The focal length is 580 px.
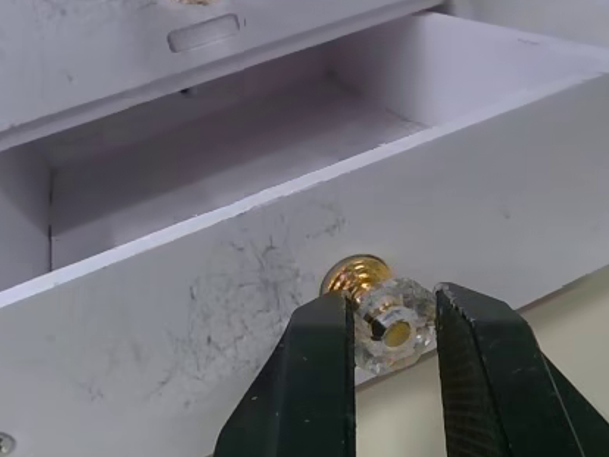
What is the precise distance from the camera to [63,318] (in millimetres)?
91

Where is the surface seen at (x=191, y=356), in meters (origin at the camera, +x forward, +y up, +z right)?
(0.101, -0.022, -0.019)

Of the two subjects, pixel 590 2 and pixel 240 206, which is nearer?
pixel 240 206

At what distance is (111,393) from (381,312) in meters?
0.048

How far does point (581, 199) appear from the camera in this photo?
0.119 metres

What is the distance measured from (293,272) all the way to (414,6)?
112 mm

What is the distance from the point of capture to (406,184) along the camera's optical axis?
0.101m

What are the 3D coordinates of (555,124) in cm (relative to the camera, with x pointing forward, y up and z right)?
(10.7, 2.0, 4.7)

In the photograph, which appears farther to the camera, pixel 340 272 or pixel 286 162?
pixel 286 162

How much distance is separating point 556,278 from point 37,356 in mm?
105

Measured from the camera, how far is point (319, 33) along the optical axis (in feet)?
0.554

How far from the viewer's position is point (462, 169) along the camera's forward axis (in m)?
0.104

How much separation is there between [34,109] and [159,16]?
40 mm

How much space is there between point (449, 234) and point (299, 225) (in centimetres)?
3.0

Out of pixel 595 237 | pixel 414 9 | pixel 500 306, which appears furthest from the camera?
pixel 414 9

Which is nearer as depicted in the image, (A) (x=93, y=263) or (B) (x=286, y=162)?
(A) (x=93, y=263)

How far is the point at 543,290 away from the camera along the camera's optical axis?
127 millimetres

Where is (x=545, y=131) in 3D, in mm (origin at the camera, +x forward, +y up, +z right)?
(107, 18, 45)

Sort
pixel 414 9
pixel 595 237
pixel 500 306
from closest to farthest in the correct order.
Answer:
pixel 500 306
pixel 595 237
pixel 414 9

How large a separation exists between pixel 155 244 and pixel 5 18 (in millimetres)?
88

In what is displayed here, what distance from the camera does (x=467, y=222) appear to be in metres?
0.109

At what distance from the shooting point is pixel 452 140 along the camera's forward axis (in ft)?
0.331

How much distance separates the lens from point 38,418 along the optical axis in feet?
0.315
